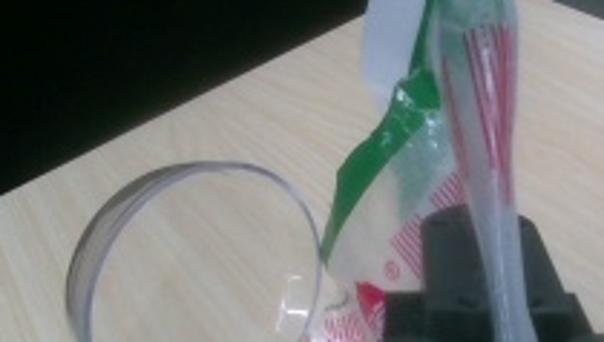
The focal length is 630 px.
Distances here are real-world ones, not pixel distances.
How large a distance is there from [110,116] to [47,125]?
9.1 centimetres

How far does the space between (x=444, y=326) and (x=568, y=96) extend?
0.41 m

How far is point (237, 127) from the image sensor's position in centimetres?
51.4

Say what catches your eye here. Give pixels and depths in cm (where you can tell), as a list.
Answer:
- bag [496, 285]: 8.1 cm
- clear plastic cup [194, 291]

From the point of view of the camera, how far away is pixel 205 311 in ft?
1.25

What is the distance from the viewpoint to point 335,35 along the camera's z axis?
1.926 ft

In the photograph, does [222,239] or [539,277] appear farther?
[222,239]

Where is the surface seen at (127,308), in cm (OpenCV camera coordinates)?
(-10.3, 8.4, 39.8)

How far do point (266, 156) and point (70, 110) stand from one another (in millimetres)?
672

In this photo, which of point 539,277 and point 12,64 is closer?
point 539,277

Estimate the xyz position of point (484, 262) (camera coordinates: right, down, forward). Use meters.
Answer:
(0.026, 0.013, 0.086)

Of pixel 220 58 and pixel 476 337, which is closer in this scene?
pixel 476 337

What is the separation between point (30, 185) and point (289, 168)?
20.9 cm

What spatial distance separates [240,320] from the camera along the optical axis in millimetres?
367

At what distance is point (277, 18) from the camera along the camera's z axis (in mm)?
1138

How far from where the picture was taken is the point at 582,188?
37.2 cm

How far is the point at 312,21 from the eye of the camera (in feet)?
3.83

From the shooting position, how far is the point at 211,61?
1.12 m
